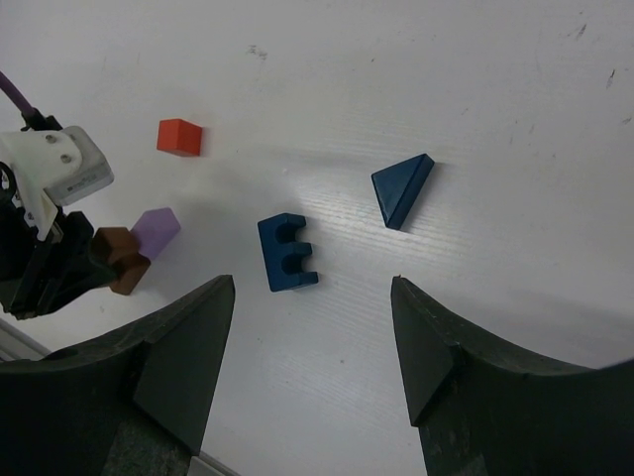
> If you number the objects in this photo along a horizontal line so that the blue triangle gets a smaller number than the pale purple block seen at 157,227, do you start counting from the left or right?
Right
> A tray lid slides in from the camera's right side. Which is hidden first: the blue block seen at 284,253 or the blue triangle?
The blue triangle
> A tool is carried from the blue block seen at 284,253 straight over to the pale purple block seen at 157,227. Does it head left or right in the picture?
Left
